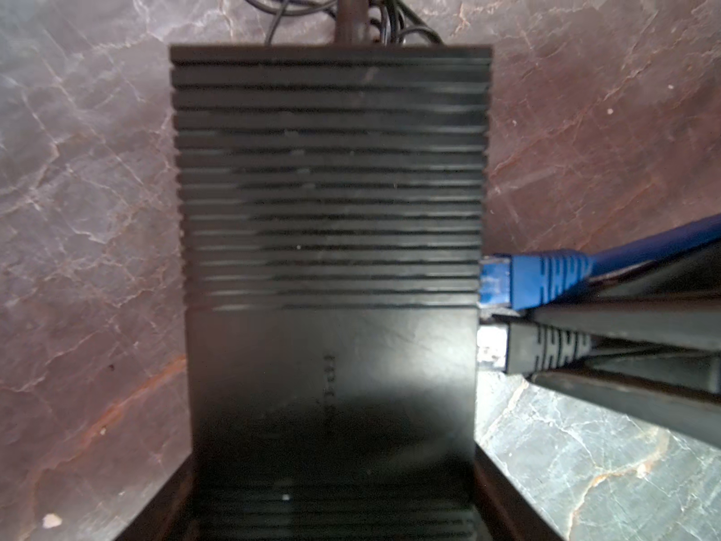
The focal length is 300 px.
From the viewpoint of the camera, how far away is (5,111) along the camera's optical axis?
0.108 m

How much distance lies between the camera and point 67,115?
0.113m

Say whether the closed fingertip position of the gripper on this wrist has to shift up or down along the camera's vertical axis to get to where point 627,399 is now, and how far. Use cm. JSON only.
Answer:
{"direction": "up", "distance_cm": 2.2}

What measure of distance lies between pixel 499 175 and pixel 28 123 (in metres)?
0.205

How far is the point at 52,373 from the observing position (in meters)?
0.113

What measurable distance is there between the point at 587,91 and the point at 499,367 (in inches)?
6.00

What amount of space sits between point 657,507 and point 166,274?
26.5cm

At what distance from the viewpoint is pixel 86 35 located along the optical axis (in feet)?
0.375

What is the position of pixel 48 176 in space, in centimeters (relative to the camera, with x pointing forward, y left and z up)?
(11.2, 12.7, 3.6)

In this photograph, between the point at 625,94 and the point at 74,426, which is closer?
the point at 74,426

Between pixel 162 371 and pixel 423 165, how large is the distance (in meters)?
0.127

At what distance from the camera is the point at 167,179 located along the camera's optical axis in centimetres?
12.1

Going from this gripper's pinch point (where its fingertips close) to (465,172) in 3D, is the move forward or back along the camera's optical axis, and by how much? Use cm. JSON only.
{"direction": "back", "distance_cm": 2.5}

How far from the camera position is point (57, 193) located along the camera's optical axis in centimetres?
11.3

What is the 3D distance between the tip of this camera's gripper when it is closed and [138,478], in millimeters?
93

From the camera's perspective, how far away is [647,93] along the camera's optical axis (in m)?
0.170

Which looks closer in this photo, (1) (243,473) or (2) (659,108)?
(1) (243,473)

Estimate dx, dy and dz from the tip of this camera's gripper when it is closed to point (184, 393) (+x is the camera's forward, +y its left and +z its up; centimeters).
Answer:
(3.0, 6.6, 0.1)

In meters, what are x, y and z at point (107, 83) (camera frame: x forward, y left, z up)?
(0.116, 0.105, 0.072)

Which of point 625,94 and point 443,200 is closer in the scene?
point 443,200

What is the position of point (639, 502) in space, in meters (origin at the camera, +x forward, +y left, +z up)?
(0.170, -0.142, -0.111)

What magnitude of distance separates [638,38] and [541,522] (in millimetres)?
219

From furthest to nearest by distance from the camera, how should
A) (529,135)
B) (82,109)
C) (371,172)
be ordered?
(529,135) > (82,109) > (371,172)

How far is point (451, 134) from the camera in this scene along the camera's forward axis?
0.223 ft

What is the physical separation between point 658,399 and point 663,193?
0.148 m

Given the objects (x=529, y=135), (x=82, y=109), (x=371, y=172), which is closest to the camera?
(x=371, y=172)

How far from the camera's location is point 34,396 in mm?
112
